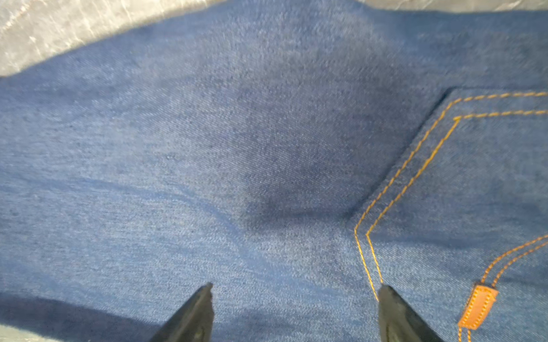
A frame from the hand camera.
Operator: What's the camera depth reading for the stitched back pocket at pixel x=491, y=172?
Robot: 98 millimetres
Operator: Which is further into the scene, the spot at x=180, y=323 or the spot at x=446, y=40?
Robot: the spot at x=446, y=40
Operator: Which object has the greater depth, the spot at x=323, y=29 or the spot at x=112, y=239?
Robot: the spot at x=112, y=239
